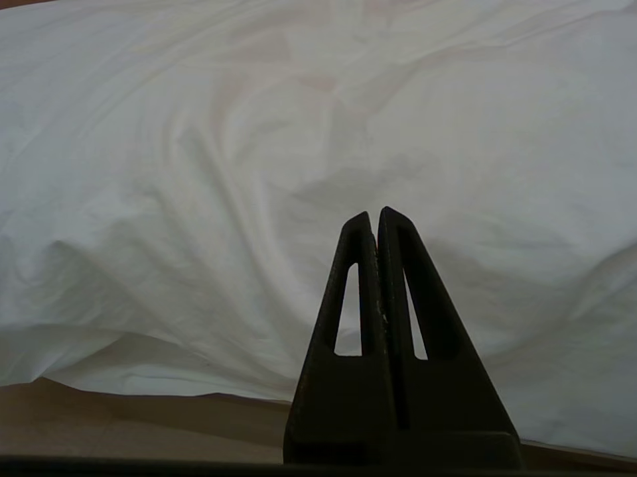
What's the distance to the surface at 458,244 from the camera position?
Looks like 26.1 centimetres.
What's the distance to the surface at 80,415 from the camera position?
Looks like 81.2 centimetres.
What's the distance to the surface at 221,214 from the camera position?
Looks like 31.2 centimetres.
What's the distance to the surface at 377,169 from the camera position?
Looks like 28.5 centimetres.
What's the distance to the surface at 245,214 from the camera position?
Looks like 30.7 centimetres.
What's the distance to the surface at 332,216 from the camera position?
Looks like 29.5 centimetres.
